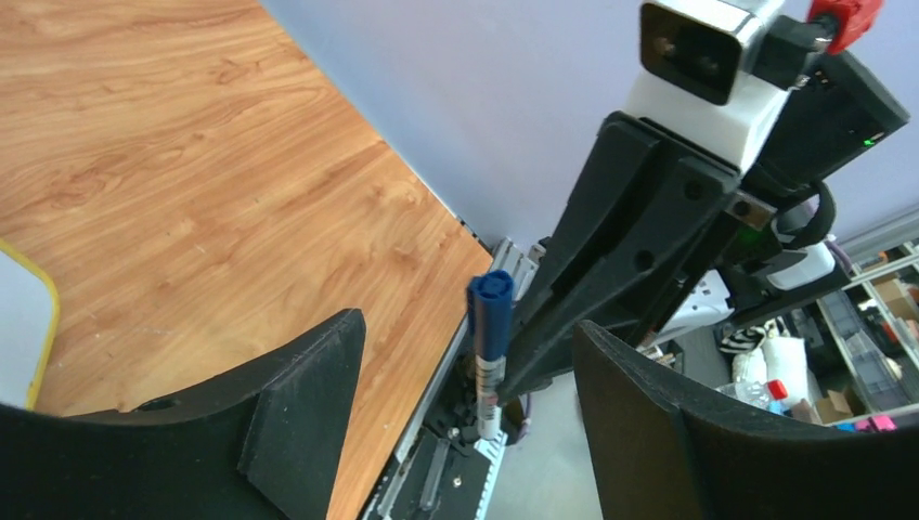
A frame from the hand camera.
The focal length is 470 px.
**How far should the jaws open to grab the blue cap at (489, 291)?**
It's about 1.4 cm across.

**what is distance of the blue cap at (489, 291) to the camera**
13.7 cm or so.

